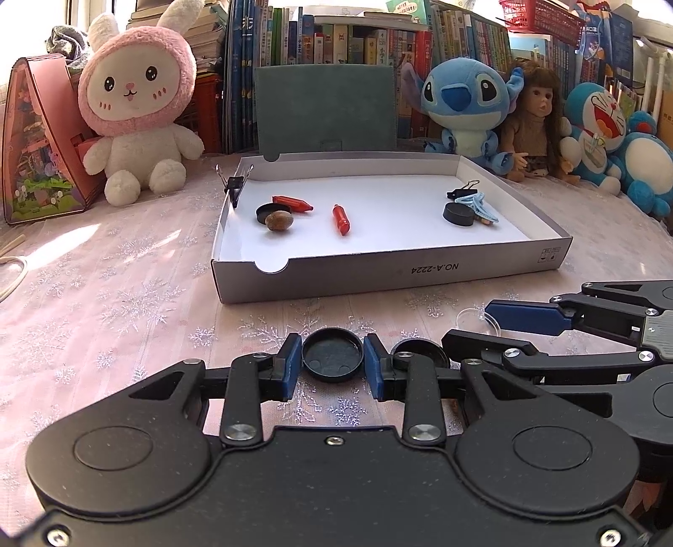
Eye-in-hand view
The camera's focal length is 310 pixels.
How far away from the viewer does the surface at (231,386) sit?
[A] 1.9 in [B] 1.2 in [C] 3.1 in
C

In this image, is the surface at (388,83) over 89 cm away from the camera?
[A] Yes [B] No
B

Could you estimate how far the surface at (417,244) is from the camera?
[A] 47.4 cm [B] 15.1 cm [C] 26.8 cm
C

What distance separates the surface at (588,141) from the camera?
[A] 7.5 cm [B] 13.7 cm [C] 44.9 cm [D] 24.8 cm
C

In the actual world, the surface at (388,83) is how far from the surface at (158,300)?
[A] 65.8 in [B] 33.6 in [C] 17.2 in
C

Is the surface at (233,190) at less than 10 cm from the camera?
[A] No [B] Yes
A

